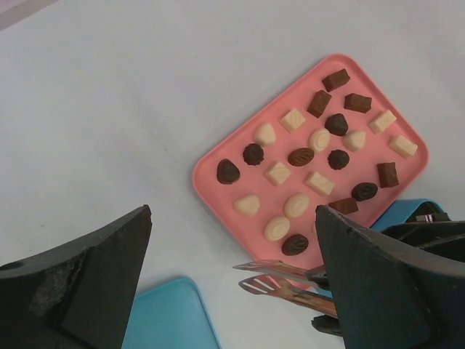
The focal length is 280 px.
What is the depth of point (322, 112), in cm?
39.9
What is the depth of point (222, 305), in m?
0.359
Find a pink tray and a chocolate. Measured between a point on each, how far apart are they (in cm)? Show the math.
Pink tray: pixel (255, 182), depth: about 38.4 cm
Chocolate: pixel (301, 157), depth: about 38.6 cm
Difference in the image plane: about 7.1 cm
Depth difference = 38.6 - 38.4 = 0.2 cm
Distance = sqrt(difference in the image plane^2 + depth difference^2) = sqrt(7.1^2 + 0.2^2) = 7.1 cm
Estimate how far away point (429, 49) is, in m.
0.463
